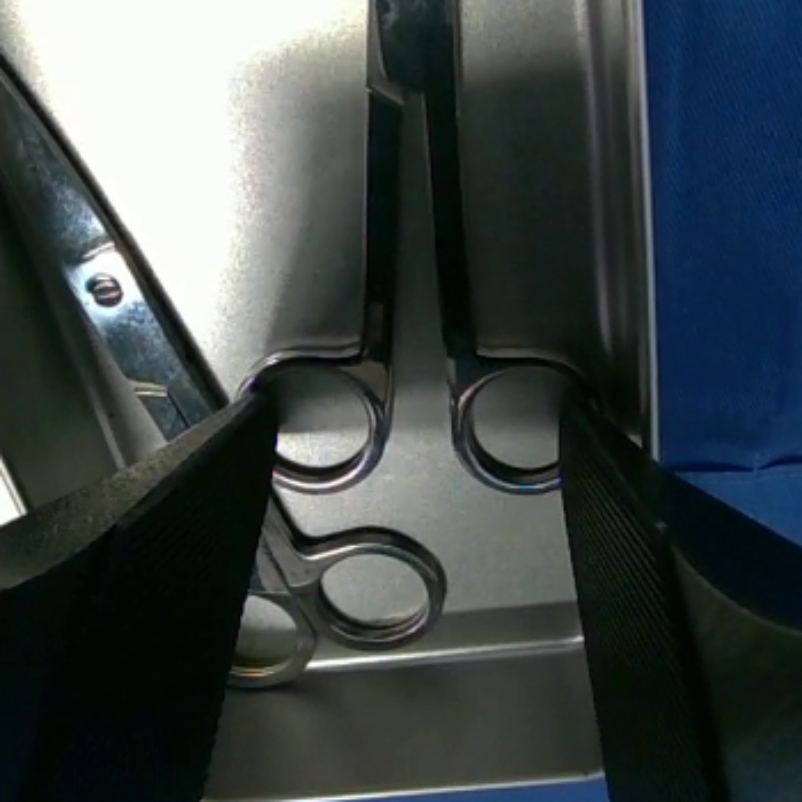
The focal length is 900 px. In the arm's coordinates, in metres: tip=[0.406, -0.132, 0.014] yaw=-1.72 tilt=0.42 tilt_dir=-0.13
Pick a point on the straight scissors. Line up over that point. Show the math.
Straight scissors: at (113, 310)
Going straight down, the gripper lands at: (409, 404)
Offset right in the picture ≈ -0.047 m
Offset up in the picture ≈ 0.018 m
Picture right, in the arm's axes = (cos(yaw), sin(yaw)) = (cos(-1.72), sin(-1.72)) = (-0.149, -0.989)
Picture up, in the arm's axes = (-sin(yaw), cos(yaw)) = (0.989, -0.149)
Move = offset right × picture right + offset up × picture up = -0.047 × (-0.149, -0.989) + 0.018 × (0.989, -0.149) = (0.025, 0.044) m
New position = tip + move = (0.406, -0.132) + (0.025, 0.044) = (0.431, -0.088) m
Length of the move = √(0.025² + 0.044²) = 0.051 m
Lined up already (within 0.02 m)? 0.051 ≥ 0.02, so no
